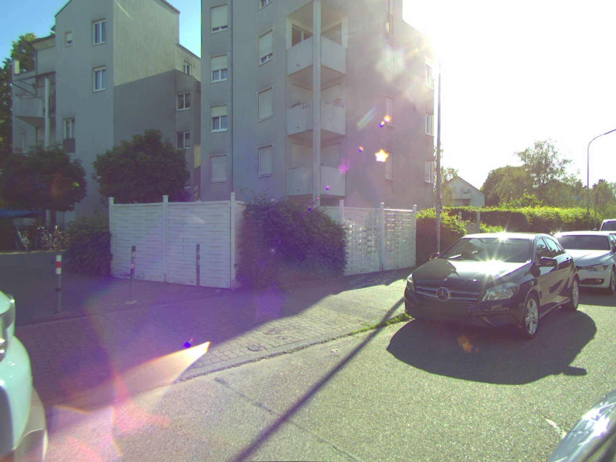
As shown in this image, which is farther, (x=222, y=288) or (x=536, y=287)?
(x=222, y=288)

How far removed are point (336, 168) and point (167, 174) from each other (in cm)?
728

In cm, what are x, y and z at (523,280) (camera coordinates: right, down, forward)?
(286, 64, 527)

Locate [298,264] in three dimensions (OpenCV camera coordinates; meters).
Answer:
(-0.22, 0.73, 8.77)

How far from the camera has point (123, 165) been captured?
14590 millimetres

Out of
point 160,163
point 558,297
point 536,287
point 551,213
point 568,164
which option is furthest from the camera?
point 568,164

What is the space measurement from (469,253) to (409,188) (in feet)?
45.9

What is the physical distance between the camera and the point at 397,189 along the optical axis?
20474 mm

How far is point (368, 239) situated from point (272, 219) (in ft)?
12.8

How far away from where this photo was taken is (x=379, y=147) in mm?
19268

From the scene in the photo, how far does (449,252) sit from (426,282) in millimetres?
1420

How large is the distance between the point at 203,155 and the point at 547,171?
53759 millimetres

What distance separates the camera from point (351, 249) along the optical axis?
1072 centimetres

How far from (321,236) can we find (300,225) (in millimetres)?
700

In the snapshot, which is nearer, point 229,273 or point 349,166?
point 229,273

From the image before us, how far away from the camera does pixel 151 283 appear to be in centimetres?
864

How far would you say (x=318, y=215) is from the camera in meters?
9.37

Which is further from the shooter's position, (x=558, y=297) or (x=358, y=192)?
(x=358, y=192)

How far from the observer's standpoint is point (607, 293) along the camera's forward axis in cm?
887

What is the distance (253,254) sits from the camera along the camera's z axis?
8.12 m

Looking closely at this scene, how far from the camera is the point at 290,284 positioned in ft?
28.1

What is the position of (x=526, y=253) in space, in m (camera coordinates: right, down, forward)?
(3.90, 0.39, 7.09)

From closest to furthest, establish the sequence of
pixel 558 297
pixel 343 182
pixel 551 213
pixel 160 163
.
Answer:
pixel 558 297 < pixel 160 163 < pixel 343 182 < pixel 551 213
